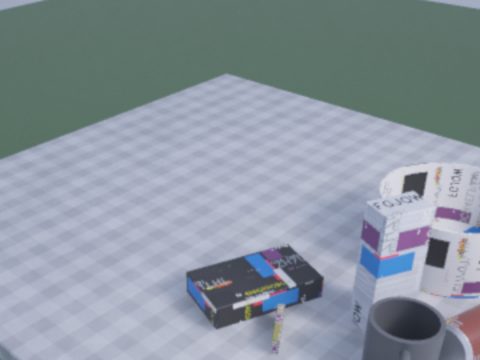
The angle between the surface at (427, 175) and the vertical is 0 degrees.
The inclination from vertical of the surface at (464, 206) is 2 degrees.
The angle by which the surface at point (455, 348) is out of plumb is 0 degrees.
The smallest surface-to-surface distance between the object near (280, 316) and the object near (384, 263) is 7.6 centimetres.
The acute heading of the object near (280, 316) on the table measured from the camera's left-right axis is 82 degrees.
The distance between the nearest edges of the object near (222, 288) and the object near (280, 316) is 1.1 centimetres.
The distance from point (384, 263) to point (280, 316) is 12.7 centimetres.
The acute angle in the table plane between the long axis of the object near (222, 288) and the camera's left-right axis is 28 degrees.
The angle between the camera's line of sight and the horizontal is 28 degrees.
